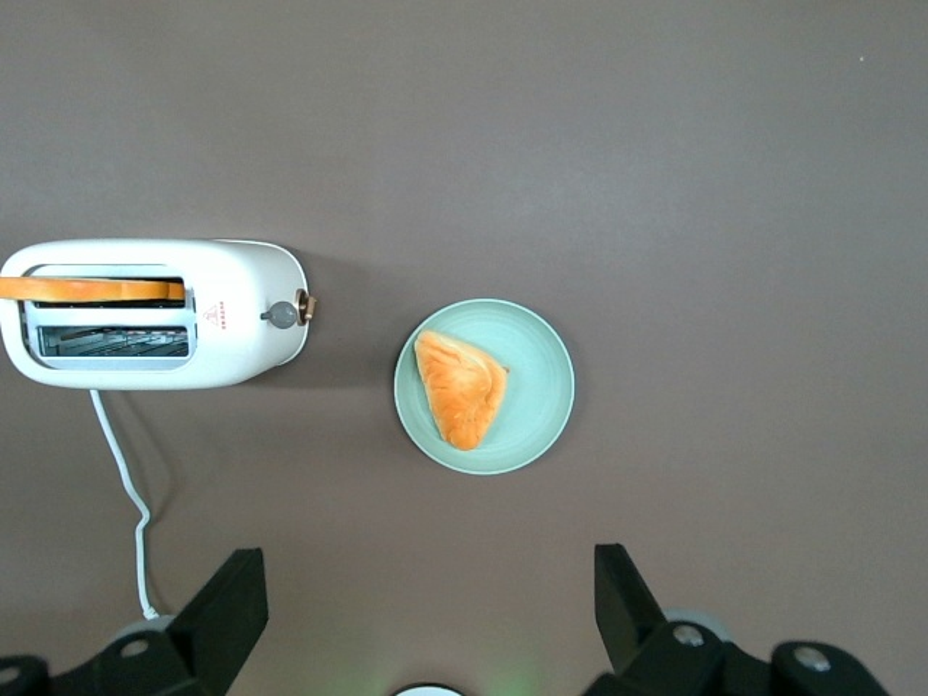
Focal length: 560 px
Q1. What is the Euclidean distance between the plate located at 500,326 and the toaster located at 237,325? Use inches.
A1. The estimated distance from the toaster located at 237,325 to the plate located at 500,326 is 10.9 inches.

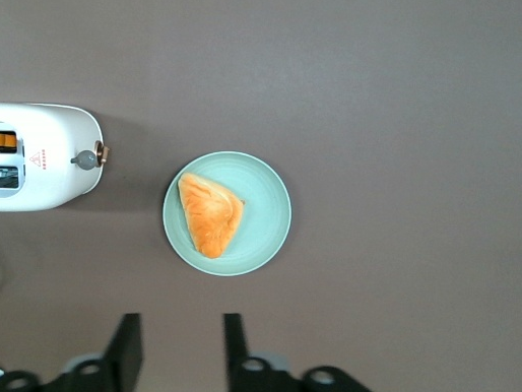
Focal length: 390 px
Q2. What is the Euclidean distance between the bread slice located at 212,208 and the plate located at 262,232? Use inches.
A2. The estimated distance from the plate located at 262,232 to the bread slice located at 212,208 is 4.0 inches.

